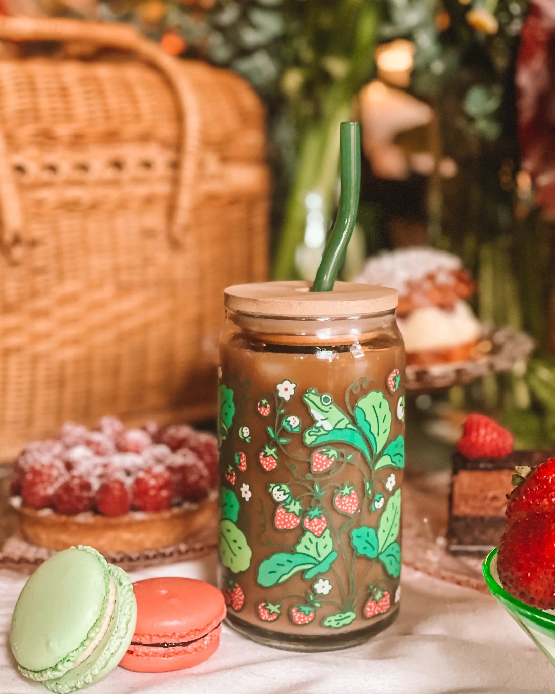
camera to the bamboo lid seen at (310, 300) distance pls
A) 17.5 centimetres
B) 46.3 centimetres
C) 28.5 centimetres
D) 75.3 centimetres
B)
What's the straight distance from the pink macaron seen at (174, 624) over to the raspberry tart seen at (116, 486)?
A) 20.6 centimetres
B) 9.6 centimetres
B)
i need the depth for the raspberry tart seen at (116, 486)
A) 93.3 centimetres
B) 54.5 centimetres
B)
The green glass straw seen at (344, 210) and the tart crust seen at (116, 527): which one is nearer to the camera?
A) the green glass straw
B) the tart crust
A)
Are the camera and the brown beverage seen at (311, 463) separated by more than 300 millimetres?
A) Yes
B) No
A)
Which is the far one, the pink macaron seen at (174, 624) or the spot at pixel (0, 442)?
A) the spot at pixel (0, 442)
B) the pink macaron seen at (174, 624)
A)
